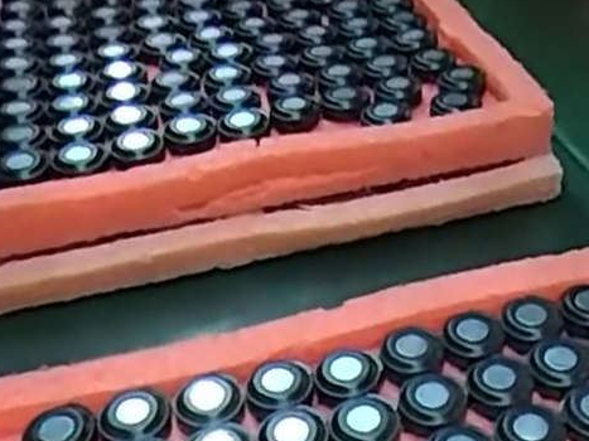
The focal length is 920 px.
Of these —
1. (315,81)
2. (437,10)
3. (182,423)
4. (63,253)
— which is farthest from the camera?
(437,10)

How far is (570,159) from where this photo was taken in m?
0.60

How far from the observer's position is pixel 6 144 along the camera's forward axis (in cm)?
54.9

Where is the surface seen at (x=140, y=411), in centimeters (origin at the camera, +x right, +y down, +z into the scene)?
(-6.5, 8.1, 39.7)

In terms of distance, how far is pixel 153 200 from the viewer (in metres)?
0.51

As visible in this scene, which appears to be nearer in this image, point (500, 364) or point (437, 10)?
point (500, 364)

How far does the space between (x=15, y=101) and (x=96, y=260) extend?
144 mm

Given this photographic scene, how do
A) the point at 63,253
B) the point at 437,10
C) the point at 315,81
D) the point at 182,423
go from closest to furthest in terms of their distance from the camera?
the point at 182,423 → the point at 63,253 → the point at 315,81 → the point at 437,10

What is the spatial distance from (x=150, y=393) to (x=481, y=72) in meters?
0.31

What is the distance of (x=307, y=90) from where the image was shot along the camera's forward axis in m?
0.59

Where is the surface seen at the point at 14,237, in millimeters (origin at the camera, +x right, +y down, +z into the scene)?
(-147, 9, 501)

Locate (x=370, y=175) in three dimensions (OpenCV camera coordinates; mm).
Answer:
(44, -26, 528)

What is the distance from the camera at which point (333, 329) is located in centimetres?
42.9

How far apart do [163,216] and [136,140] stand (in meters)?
0.06

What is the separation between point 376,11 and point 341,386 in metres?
0.35

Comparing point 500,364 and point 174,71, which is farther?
point 174,71

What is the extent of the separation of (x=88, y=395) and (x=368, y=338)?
127 mm

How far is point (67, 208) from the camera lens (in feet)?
1.65

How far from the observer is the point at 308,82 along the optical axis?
1.948 ft

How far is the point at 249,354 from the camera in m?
0.42

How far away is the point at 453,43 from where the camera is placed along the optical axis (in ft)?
2.03

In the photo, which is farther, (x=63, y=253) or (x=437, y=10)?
(x=437, y=10)

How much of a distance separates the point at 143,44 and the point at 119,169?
0.543 feet
